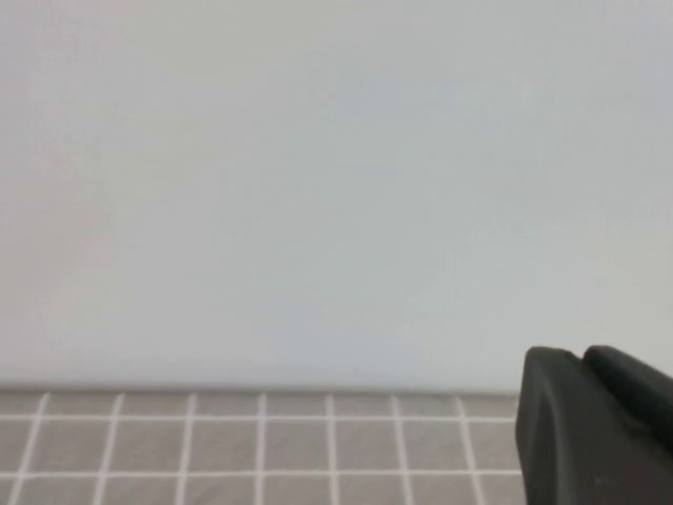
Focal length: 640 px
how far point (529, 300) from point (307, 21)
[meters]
Approximately 0.236 m
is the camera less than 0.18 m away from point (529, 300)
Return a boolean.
False
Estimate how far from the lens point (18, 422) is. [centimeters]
Approximately 42.9 cm
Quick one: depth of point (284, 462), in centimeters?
Approximately 42.6 cm
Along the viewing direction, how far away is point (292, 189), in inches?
Approximately 14.2 in
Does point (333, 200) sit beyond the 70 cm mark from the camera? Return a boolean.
False
